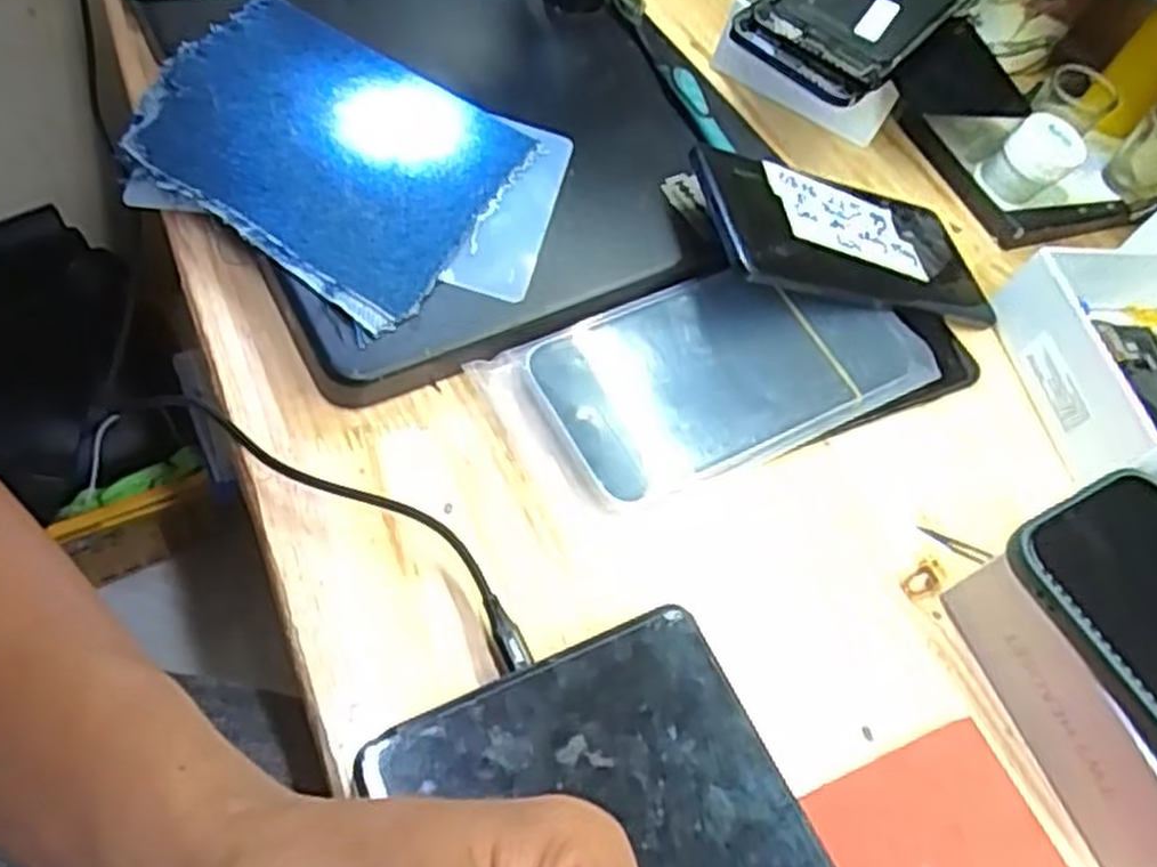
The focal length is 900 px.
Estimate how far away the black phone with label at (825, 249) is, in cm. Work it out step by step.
Opposite edges: (694, 150), (993, 323)
Physical size ≈ 16.1 cm
Size in the image = √((993 − 694)² + (323 − 150)²) = 345 px
Depth = focal length × physical size / size in the image = 900 × 16.1 / 345 = 42.0 cm
